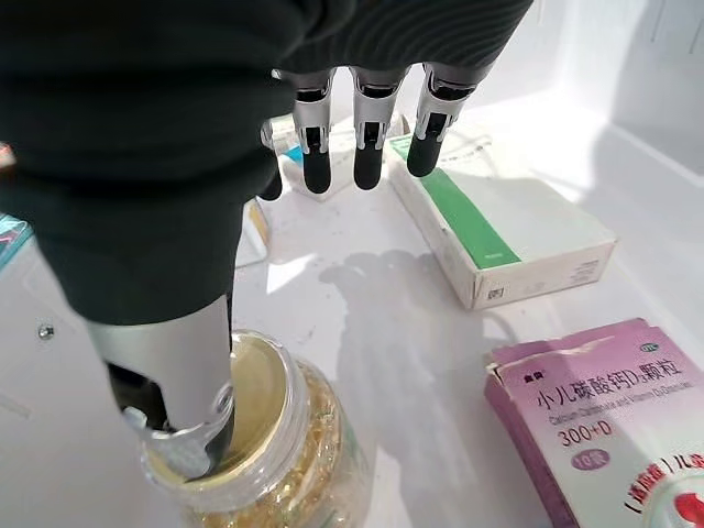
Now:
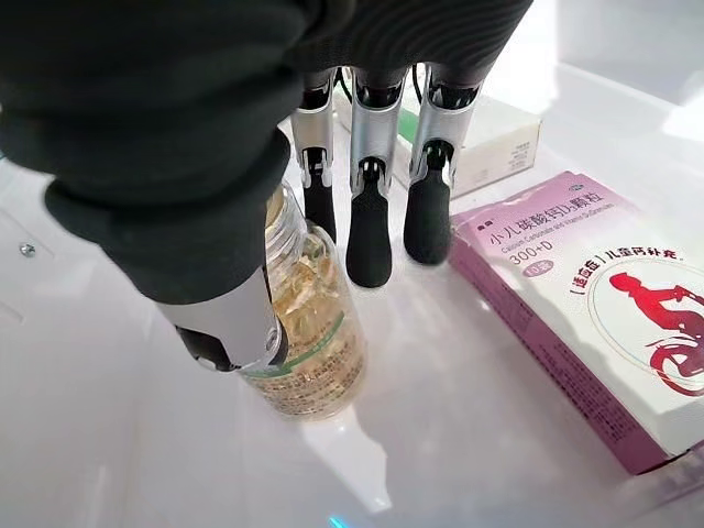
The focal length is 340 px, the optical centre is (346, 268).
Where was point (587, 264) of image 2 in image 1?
[650, 469]
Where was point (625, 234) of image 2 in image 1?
[700, 434]
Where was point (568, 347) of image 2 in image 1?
out of view
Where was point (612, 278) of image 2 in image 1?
[677, 499]
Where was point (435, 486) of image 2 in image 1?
out of view
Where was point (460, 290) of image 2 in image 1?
[494, 441]
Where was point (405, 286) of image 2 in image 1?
[432, 419]
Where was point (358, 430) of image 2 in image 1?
out of view
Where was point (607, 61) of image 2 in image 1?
[702, 158]
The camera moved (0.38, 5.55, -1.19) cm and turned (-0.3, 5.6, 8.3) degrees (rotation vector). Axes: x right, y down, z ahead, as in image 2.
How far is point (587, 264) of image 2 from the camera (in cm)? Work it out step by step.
In image 1: (650, 469)
Lens distortion: small
Corrected for the turn = (650, 469) rotated by (0.3, -5.6, -8.3) degrees = (617, 411)
Disparity in y = 411 - 264 = 147 px
Pixels from centre = 411 - 268 = 143 px
Depth = (focal length · move down - pixels from centre · move ahead) / disparity = (340 · 5.55 - 143 · (-1.19)) / 147 = (1887 - (-170.17)) / 147 = 2057.17 / 147 = 14.0 cm
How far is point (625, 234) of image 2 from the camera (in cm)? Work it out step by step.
In image 1: (700, 434)
Lens distortion: small
Corrected for the turn = (700, 434) rotated by (0.3, -5.6, -8.3) degrees = (654, 371)
Disparity in y = 371 - 234 = 137 px
Pixels from centre = 371 - 268 = 103 px
Depth = (focal length · move down - pixels from centre · move ahead) / disparity = (340 · 5.55 - 103 · (-1.19)) / 137 = (1887 - (-122.57)) / 137 = 2009.57 / 137 = 14.7 cm
